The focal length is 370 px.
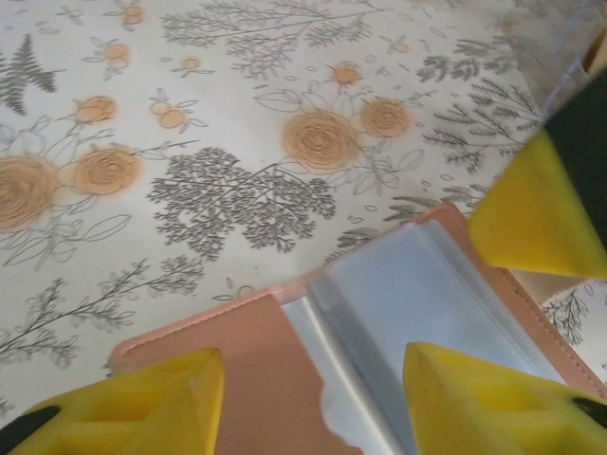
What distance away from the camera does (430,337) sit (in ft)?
0.501

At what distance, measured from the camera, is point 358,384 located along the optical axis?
0.142 meters

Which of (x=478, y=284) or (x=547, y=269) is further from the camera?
(x=478, y=284)

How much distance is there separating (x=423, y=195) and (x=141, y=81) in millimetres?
163

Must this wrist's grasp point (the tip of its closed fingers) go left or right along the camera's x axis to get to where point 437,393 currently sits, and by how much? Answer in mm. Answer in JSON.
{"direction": "right", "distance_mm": 23}

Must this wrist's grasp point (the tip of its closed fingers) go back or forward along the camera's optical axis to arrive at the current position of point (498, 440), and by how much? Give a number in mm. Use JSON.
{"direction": "back", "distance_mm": 40}

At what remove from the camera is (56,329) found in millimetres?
139

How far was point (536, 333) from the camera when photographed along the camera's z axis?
0.158 metres

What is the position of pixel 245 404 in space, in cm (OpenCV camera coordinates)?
(-2.0, 5.7, 11.8)

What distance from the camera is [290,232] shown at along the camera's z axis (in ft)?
0.554

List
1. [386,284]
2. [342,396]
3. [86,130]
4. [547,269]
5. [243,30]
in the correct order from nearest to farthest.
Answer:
1. [547,269]
2. [342,396]
3. [386,284]
4. [86,130]
5. [243,30]

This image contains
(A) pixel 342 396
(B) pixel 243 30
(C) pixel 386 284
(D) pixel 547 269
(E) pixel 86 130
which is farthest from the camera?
(B) pixel 243 30

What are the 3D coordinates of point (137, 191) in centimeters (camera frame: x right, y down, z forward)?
(-7.8, -1.7, 17.0)

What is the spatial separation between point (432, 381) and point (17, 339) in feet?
0.483

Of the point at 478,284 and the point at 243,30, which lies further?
the point at 243,30

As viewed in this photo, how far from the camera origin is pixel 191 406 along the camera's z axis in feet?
0.238

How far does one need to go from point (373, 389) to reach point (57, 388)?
0.378ft

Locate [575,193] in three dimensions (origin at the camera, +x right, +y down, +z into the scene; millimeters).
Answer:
(57, -7, 77)

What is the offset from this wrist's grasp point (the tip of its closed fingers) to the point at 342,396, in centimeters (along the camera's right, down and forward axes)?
(1.2, 2.9, 4.5)

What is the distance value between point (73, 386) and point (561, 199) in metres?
0.161

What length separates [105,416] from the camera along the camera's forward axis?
0.069 meters

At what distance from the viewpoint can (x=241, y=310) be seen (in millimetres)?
136

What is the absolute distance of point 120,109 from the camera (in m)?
0.190

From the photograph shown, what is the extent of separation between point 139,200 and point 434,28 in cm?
22.3

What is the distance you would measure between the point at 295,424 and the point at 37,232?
132 millimetres

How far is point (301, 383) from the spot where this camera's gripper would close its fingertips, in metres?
0.037

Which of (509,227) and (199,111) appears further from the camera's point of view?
(199,111)
